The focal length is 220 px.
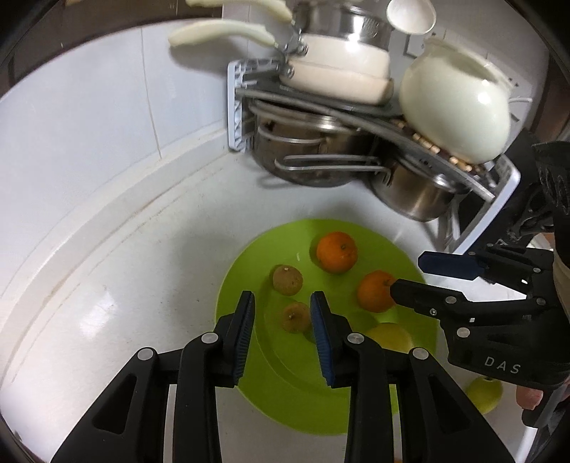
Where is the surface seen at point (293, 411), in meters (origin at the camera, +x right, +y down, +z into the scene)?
(0.008, 0.130, 0.128)

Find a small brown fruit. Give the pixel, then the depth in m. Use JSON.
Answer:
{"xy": [296, 317], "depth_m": 0.169}

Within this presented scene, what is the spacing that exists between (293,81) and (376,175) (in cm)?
18.7

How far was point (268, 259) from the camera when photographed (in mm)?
216

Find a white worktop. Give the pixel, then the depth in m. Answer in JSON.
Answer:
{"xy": [107, 285], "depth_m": 0.188}

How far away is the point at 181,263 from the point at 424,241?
1.060ft

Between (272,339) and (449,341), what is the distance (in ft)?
0.459

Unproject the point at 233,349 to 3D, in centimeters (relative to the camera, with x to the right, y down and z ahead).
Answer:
(-1.8, 4.0, 7.1)

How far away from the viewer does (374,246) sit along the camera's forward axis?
0.237 m

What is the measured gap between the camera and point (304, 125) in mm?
230

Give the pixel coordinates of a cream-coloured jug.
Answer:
(459, 110)

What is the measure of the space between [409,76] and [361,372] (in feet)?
0.897

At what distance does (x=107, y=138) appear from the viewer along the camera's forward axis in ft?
0.582

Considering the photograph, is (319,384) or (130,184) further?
(130,184)

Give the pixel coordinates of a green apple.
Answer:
(486, 393)

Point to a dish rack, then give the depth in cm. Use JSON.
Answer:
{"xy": [238, 107], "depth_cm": 28.7}

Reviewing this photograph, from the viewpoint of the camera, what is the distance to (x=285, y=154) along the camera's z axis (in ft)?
0.899

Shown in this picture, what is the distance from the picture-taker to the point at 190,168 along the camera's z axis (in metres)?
0.308

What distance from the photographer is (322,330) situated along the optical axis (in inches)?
3.38

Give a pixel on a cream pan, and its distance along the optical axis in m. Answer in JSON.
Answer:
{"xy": [338, 67], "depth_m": 0.194}

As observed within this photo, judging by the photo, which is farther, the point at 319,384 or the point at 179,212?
the point at 179,212

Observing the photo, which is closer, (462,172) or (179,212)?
(462,172)

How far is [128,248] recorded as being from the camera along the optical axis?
0.223 meters
